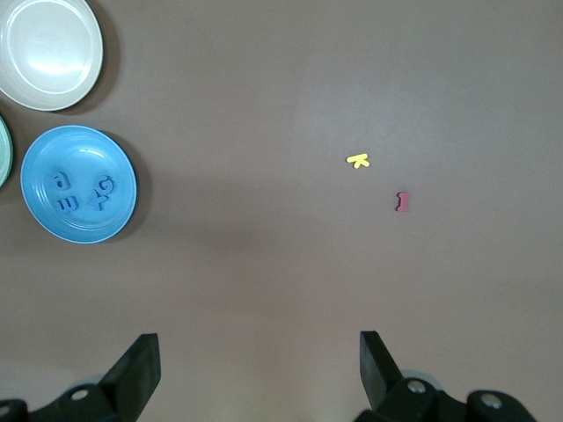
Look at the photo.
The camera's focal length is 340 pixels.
Operator: What's the range from the camera to the point at <471, 371>? I need it in inches. Answer in JSON.
Robot: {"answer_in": 24.3}
Operator: What's the range from the camera to the point at <43, 343>? I need it in inches. Answer in JSON.
Robot: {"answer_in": 25.7}
Operator: What's the range from the camera to the point at <123, 312>? I need it in inches. Answer in JSON.
Robot: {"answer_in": 24.9}
Operator: What's the range from the camera to the point at <128, 123>? I need it in inches. Answer in JSON.
Robot: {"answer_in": 22.3}
